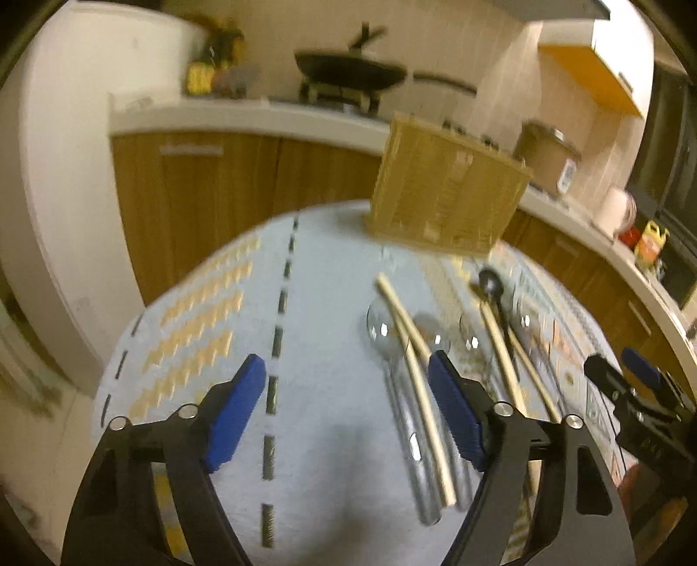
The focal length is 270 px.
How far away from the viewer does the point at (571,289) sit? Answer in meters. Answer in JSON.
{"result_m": 0.729}
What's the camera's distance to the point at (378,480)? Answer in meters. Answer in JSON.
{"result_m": 0.124}
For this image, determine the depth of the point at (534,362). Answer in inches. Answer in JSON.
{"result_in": 8.6}
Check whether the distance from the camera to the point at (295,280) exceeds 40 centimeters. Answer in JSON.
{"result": false}
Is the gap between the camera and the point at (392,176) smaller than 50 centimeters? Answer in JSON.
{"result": true}
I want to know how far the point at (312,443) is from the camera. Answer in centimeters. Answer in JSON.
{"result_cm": 13.5}
